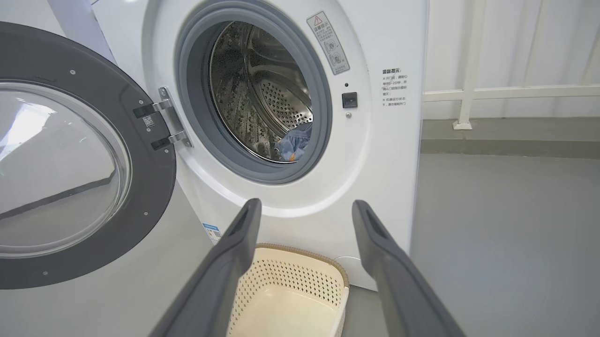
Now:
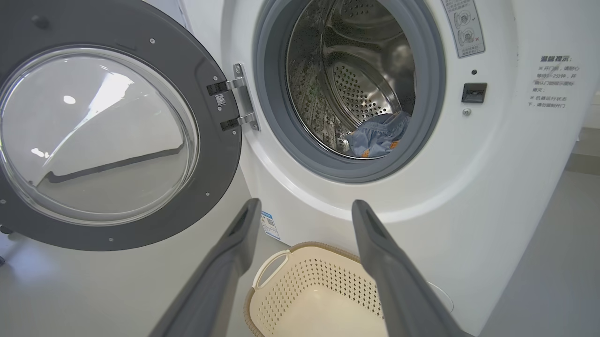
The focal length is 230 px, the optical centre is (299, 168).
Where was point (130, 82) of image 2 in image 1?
[51, 112]
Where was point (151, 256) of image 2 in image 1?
[92, 293]
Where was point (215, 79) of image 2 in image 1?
[141, 103]
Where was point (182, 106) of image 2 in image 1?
[108, 131]
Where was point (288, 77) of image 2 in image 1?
[214, 96]
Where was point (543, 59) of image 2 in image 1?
[383, 72]
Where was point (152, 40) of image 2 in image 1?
[72, 71]
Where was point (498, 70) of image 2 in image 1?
[360, 82]
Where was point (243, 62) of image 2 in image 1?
[167, 85]
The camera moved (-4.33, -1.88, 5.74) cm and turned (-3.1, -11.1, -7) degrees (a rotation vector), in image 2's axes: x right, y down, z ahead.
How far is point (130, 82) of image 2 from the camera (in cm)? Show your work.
Same point in image 1: (51, 112)
Lens distortion: too large to triangulate
Depth: about 33.8 cm
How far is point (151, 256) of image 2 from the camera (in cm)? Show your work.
Same point in image 1: (92, 293)
Lens distortion: too large to triangulate
Depth: about 76.1 cm
